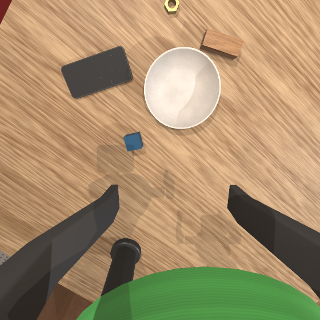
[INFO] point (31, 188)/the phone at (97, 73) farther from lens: point (31, 188)
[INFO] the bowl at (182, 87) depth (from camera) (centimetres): 41.6
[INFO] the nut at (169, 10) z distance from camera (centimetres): 36.4
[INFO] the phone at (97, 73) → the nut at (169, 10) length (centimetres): 19.4
